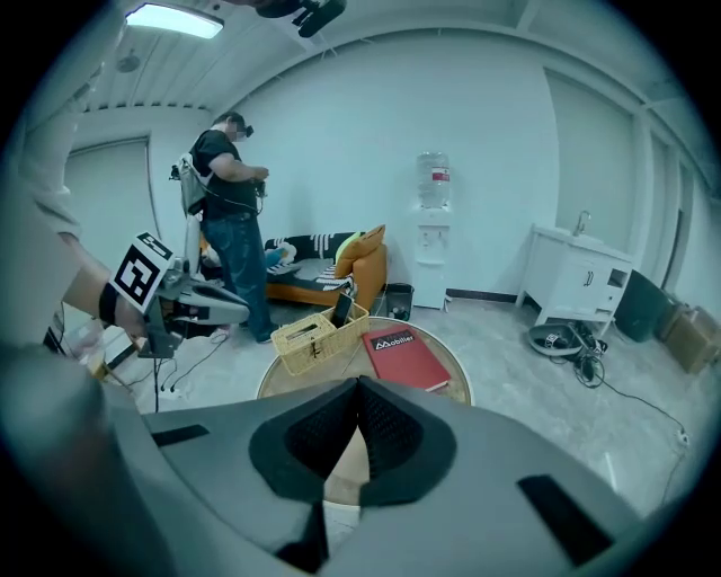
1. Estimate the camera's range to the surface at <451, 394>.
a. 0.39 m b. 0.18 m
a
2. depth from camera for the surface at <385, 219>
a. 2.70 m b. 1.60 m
b
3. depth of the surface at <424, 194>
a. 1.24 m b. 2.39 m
a
